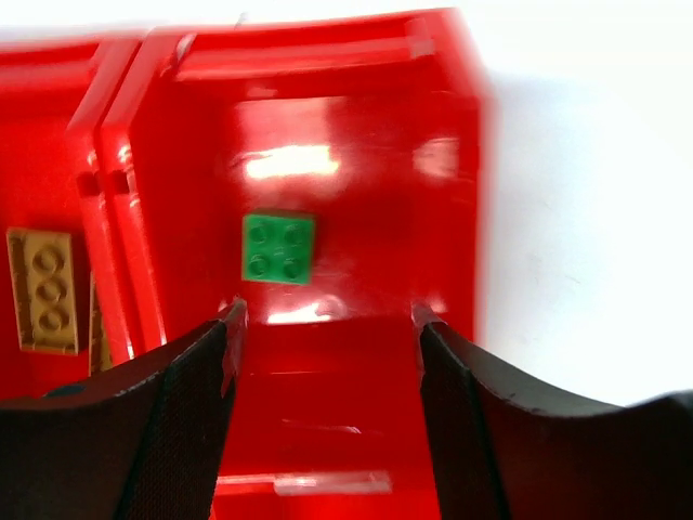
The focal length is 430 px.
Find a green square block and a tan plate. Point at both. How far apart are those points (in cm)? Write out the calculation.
Green square block: at (278, 248), depth ≈ 20.1 cm
Tan plate: at (43, 290), depth ≈ 21.9 cm
Offset across the image ≈ 12.8 cm
Depth offset = 21.9 - 20.1 = 1.8 cm
Straight-line distance = √(offset across the image² + depth offset²) = √(12.8² + 1.8²) = 12.9 cm
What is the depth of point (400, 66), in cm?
16.0
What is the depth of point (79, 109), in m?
0.140
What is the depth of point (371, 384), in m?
0.222
